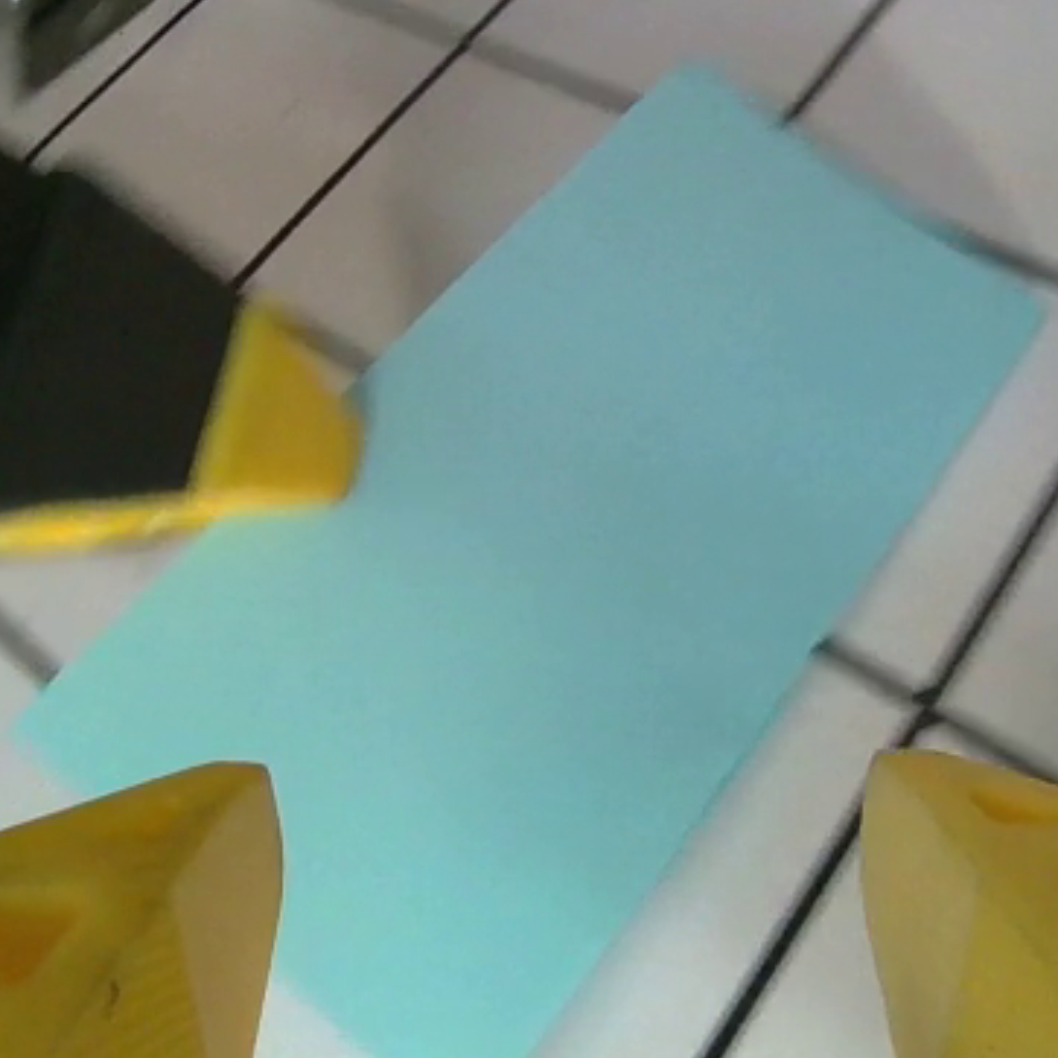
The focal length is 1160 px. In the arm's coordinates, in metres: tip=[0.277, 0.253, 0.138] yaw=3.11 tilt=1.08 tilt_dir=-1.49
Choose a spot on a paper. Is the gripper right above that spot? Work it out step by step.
Paper: at (584, 561)
Going straight down, the gripper lands at: (711, 1007)
Offset right in the picture ≈ -0.016 m
Offset up in the picture ≈ 0.076 m
Picture right, in the arm's axes = (cos(yaw), sin(yaw)) = (cos(3.11), sin(3.11)) = (-1.000, 0.032)
Picture up, in the arm's axes = (-sin(yaw), cos(yaw)) = (-0.032, -1.000)
Move = offset right × picture right + offset up × picture up = -0.016 × (-1.000, 0.032) + 0.076 × (-0.032, -1.000) = (0.014, -0.077) m
Target = tip + move = (0.277, 0.253) + (0.014, -0.077) = (0.291, 0.176) m
Distance to move = √(0.014² + (-0.077)²) = 0.078 m
Lined up (within 0.02 m)? 0.078 ≥ 0.02, so no
